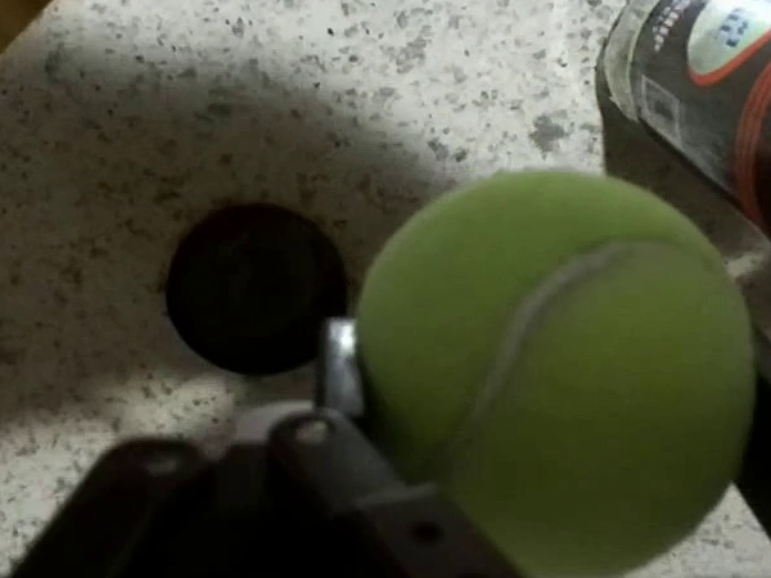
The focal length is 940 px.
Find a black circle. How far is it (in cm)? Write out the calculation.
Location: (257, 275)
Opposite edges: (206, 357), (304, 218)
Apparent size = sqrt((304 - 206)**2 + (357 - 218)**2) = 170 px
Actual size ~ 7.6 cm
Depth = focal length * actual size / apparent size = 940 * 7.6 / 170 = 42.0 cm
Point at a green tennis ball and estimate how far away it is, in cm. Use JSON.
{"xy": [554, 330], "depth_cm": 13.6}
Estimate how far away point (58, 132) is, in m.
0.39
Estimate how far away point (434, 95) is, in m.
0.38
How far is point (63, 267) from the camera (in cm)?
40.6
